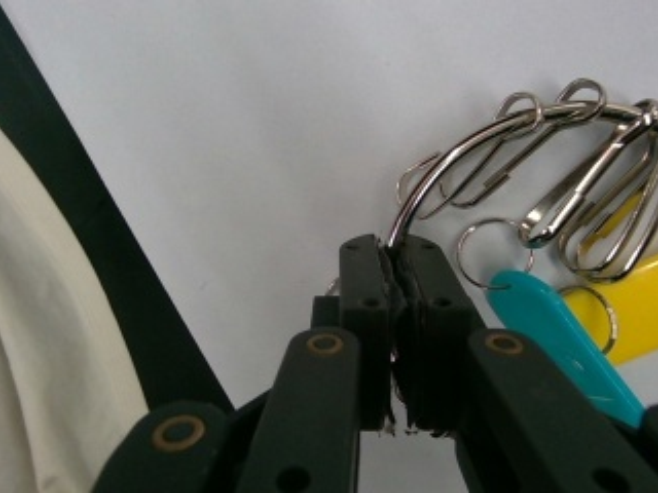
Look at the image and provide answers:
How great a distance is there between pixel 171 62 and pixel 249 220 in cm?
5.0

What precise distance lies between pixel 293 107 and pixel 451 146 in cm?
4.3

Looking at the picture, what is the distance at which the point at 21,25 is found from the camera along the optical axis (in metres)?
0.142

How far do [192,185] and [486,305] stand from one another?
90mm

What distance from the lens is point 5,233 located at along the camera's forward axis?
0.770 ft

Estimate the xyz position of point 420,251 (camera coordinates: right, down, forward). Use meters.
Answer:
(0.021, 0.001, 0.102)

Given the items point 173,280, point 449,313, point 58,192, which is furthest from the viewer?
point 58,192

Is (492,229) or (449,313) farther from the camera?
(492,229)

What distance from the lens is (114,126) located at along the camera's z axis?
0.455 ft

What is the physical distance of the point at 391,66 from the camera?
0.111 metres

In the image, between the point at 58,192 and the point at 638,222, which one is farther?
the point at 58,192

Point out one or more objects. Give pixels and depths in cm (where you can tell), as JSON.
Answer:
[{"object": "teal key tag", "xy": [558, 339], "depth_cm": 9.7}, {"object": "large metal key ring", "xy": [572, 118]}]

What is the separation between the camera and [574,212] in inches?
3.97

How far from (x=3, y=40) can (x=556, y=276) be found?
0.270m

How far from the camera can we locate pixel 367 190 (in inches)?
4.67

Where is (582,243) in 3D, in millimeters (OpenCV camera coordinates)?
(59, -1, 101)

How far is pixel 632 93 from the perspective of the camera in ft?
0.317

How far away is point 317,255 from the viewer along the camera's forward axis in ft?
0.413
